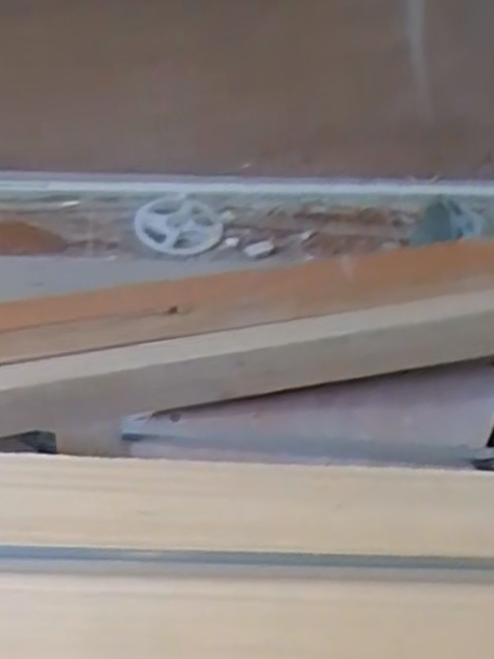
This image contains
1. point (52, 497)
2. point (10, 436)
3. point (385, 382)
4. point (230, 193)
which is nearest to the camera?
point (52, 497)

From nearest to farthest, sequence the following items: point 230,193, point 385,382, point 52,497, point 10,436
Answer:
point 52,497 → point 10,436 → point 385,382 → point 230,193

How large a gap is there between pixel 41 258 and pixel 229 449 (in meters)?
0.60

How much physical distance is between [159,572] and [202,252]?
2.334ft

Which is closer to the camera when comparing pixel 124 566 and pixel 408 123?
pixel 124 566

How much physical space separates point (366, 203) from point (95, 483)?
83.6 cm

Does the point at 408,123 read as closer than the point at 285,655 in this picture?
No

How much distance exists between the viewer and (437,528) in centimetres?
54.0

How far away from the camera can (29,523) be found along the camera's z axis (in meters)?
0.52

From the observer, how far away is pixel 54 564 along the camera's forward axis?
0.49m

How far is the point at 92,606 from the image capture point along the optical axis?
18.82 inches

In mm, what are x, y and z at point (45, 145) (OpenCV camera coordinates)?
(-316, -288, 1298)

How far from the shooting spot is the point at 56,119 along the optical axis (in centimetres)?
126.3

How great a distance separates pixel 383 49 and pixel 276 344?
0.79 meters

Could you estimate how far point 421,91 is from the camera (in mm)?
1282

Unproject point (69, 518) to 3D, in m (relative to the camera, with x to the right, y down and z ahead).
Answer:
(-0.112, 0.120, 0.524)

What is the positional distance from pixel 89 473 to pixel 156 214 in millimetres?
679

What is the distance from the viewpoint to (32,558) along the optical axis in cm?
48.6

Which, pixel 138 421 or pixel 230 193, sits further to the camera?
pixel 230 193

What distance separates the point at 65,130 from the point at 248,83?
28.9cm

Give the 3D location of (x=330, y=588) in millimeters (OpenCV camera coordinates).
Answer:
(48, 152, 497)

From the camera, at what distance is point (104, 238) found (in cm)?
115.2

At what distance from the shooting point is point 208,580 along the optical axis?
493mm
